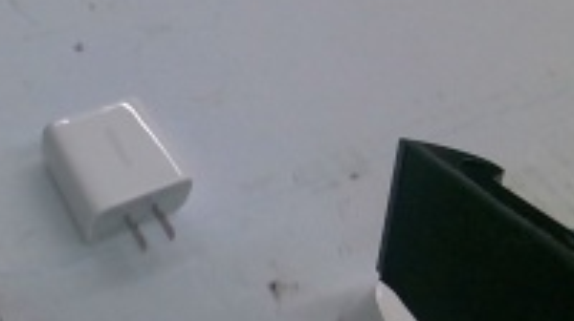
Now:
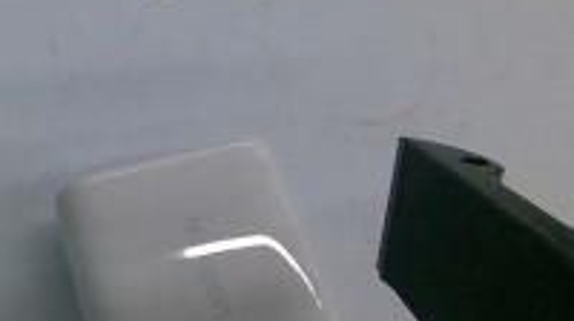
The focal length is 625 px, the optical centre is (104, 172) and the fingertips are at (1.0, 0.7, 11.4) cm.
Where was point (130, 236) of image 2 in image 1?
[82, 142]
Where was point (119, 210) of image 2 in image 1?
[75, 133]
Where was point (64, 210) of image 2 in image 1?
[47, 139]
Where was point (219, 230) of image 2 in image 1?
[122, 138]
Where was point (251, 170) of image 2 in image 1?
[132, 113]
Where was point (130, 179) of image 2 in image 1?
[77, 121]
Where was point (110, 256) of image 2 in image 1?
[74, 151]
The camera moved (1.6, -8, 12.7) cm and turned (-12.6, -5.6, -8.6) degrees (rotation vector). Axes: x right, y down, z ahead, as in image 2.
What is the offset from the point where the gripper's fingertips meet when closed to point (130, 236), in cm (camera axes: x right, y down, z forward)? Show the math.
Same point in image 1: (82, 142)
Lens distortion: small
With the camera's turn undone = (82, 142) rotated by (12.6, 5.6, 8.6) degrees = (159, 2)
Parallax in y = 2 - 236 = -234 px
Pixels from centre = 2 - 172 = -170 px
Depth = (focal length * move down - pixels from centre * move ahead) / parallax = (625 * (-8) - (-170) * 12.7) / (-234) = (-5000 - (-2159)) / (-234) = -2841 / (-234) = 12.1 cm
Right of the camera = (x - centre x) * depth / focal length = (130 - 104) * 12.1 / 625 = 0.5 cm
Down from the camera = (y - centre y) * depth / focal length = (236 - 172) * 12.1 / 625 = 1.2 cm
From the fingertips = (right, down, depth) - fingertips = (0.5, 1.2, 12.1) - (1.0, 0.7, 11.4) = (-0.5, 0.5, 0.7) cm
Is that point where the fingertips would close? maybe
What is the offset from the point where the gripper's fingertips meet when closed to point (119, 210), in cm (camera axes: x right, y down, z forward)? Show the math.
Same point in image 1: (75, 133)
Lens distortion: small
With the camera's turn undone = (75, 133) rotated by (12.6, 5.6, 8.6) degrees = (153, -8)
Parallax in y = -8 - 210 = -218 px
Pixels from centre = -8 - 172 = -180 px
Depth = (focal length * move down - pixels from centre * move ahead) / parallax = (625 * (-8) - (-180) * 12.7) / (-218) = (-5000 - (-2286)) / (-218) = -2714 / (-218) = 12.4 cm
Right of the camera = (x - centre x) * depth / focal length = (119 - 104) * 12.4 / 625 = 0.3 cm
Down from the camera = (y - centre y) * depth / focal length = (210 - 172) * 12.4 / 625 = 0.8 cm
From the fingertips = (right, down, depth) - fingertips = (0.3, 0.8, 12.4) - (1.0, 0.7, 11.4) = (-0.7, 0.1, 1.0) cm
Is that point where the fingertips would close? maybe
